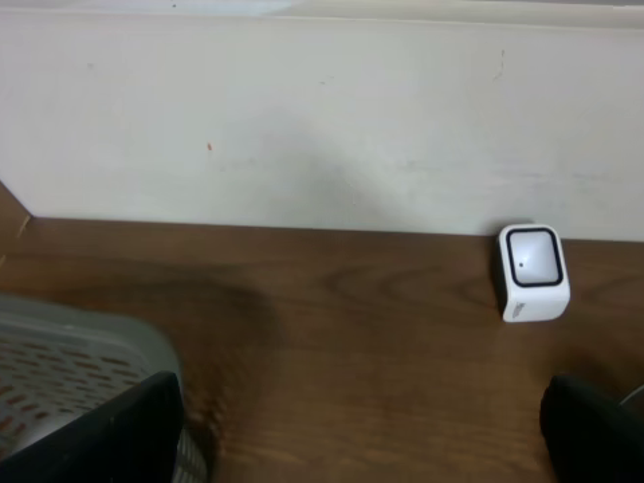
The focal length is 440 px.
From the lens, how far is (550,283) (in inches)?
22.79

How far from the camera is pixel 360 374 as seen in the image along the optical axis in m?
0.588

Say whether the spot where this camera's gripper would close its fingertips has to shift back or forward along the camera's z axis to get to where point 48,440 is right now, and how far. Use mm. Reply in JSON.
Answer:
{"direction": "back", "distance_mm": 27}

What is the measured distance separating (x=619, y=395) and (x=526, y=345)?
130mm

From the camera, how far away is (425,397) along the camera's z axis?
56.4 centimetres

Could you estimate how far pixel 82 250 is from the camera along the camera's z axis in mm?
746

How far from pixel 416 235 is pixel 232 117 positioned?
34.4cm

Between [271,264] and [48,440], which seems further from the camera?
[271,264]

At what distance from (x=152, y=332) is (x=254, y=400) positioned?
0.286 m

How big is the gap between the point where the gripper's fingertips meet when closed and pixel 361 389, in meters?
0.510

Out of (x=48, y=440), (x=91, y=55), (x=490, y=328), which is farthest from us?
(x=490, y=328)

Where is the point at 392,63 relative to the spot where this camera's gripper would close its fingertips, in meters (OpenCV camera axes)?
(0.071, -0.231, 0.382)

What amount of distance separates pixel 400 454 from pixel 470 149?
398 millimetres

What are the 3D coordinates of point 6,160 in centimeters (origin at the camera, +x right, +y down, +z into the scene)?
(-47.1, -12.2, 68.8)

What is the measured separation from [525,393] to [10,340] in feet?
1.856

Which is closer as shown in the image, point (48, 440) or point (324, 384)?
point (48, 440)

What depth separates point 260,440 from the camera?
21.58 inches

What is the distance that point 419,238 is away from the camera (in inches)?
28.22

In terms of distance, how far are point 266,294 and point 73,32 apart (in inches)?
15.80

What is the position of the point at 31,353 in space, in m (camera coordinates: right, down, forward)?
(-0.238, 0.092, 0.376)

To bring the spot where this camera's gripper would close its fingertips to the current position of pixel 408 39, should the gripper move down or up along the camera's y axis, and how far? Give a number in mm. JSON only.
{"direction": "up", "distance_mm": 246}

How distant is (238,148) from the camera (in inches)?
24.15

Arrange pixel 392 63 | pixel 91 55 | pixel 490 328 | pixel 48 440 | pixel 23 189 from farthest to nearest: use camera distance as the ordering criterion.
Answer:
pixel 23 189
pixel 490 328
pixel 91 55
pixel 392 63
pixel 48 440

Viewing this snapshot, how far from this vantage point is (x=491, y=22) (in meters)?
0.423

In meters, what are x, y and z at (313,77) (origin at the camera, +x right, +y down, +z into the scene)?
(-0.009, -0.190, 0.505)

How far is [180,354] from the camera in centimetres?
62.3

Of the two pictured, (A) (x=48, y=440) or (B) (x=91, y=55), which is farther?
(B) (x=91, y=55)
